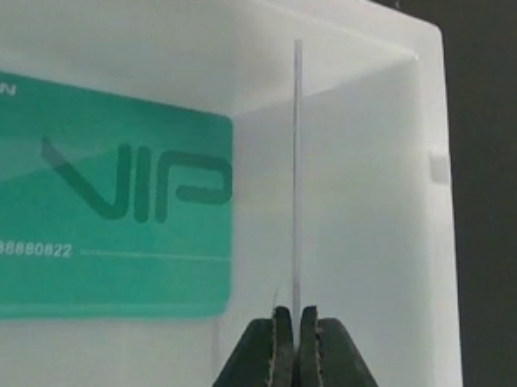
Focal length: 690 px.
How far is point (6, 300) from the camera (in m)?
0.153
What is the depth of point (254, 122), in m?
0.195
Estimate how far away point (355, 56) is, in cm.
15.5
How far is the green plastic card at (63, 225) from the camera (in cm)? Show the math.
Physical size ≈ 5.6 cm
Opposite edges: (60, 318), (70, 86)
Apparent size = √((70 - 60)² + (318 - 86)²) = 232 px
Distance from the camera = focal length · physical size / apparent size = 690 · 5.6 / 232 = 16.7 cm
